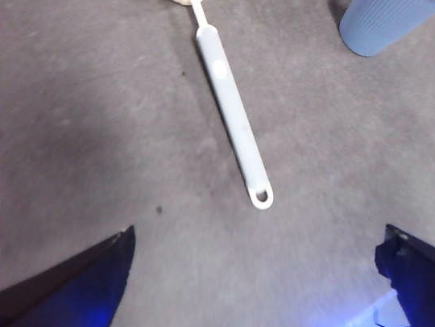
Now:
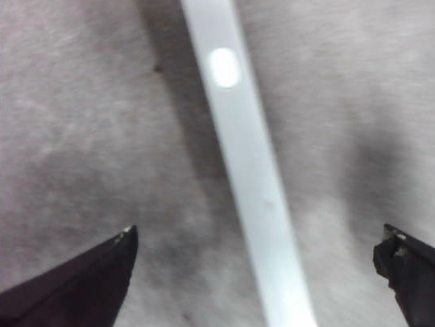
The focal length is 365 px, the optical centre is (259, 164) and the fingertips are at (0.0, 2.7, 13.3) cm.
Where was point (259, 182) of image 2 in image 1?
[239, 117]
